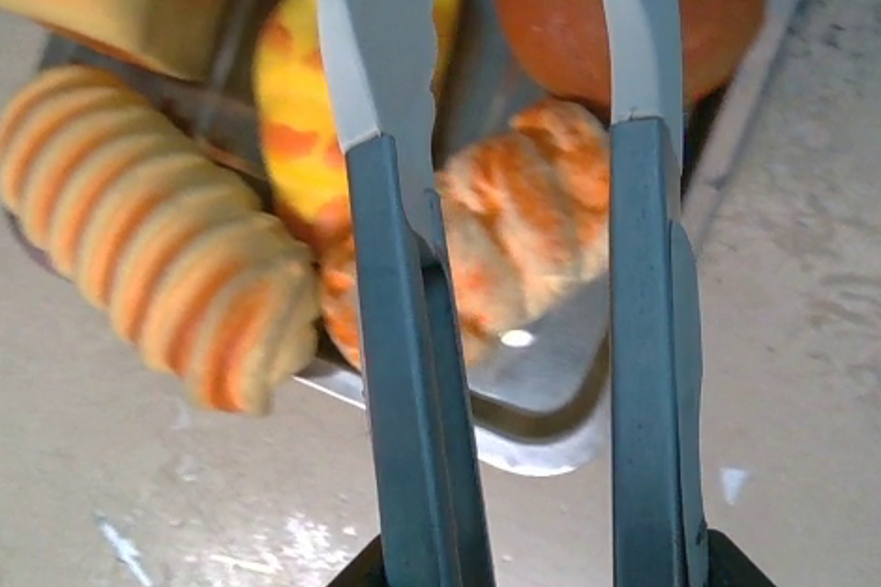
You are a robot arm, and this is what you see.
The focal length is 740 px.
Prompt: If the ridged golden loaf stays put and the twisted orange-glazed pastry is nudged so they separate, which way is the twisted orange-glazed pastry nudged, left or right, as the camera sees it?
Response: right

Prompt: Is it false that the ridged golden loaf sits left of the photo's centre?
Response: no

